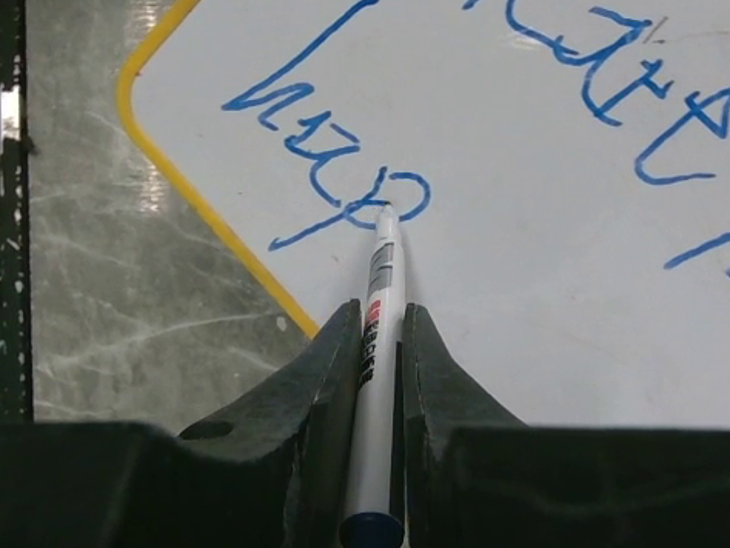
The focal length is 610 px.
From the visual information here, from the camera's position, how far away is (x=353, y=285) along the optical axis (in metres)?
0.22

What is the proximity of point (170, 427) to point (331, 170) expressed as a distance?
20.8cm

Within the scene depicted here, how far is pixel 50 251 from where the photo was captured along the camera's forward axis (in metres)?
0.34

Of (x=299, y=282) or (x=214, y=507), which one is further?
(x=299, y=282)

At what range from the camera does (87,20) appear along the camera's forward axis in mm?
343

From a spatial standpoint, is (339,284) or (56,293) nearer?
(339,284)

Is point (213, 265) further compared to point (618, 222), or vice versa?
point (213, 265)

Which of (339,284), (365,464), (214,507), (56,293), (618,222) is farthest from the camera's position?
(56,293)

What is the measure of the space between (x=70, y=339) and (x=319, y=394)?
0.966 ft

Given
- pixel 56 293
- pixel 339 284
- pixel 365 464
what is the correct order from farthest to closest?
pixel 56 293, pixel 339 284, pixel 365 464

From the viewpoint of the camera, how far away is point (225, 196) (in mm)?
221

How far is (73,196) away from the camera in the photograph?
343mm

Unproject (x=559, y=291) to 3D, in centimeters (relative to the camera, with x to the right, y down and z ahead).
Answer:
(6.7, 0.6, 20.4)

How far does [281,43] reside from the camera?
19.9 centimetres

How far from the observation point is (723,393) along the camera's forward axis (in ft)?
0.67

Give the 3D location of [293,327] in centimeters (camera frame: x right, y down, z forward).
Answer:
(-4.1, 3.0, 35.4)

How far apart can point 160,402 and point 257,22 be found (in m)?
0.23

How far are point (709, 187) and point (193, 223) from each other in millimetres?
263

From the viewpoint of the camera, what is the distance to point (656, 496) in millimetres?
31

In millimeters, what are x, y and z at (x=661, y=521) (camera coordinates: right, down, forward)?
(15, 13, 30)

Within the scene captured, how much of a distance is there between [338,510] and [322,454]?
0.02 metres

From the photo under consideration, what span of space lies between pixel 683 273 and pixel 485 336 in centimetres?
6.9

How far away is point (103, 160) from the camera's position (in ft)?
1.13
